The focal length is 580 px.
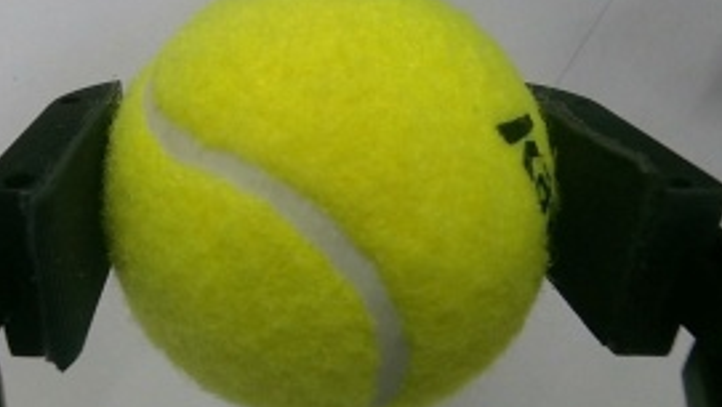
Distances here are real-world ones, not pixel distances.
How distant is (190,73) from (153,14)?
199 millimetres

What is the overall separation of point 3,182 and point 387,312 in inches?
2.11

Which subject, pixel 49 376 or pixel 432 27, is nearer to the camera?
pixel 432 27

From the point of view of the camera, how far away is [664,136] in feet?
0.873

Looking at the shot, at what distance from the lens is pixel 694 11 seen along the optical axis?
30.2 cm

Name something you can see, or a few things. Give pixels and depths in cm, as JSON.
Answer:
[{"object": "ball", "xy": [329, 195], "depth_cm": 7.2}]

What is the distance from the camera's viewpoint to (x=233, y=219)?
7.3 cm

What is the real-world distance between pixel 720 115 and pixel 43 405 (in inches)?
11.67

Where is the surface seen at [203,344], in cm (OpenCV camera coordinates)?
(-2.3, 2.0, 8.1)

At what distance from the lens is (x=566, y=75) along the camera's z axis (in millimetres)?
272

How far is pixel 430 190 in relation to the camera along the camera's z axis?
0.246 ft

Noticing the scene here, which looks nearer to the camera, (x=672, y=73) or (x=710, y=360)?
(x=710, y=360)

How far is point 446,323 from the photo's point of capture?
0.080 m

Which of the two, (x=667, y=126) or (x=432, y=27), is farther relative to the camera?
(x=667, y=126)

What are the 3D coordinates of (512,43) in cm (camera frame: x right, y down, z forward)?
(6.9, -7.4, 27.6)

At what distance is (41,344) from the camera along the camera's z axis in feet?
0.250

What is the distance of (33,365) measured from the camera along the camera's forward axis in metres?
0.181

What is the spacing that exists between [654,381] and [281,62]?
0.199 m
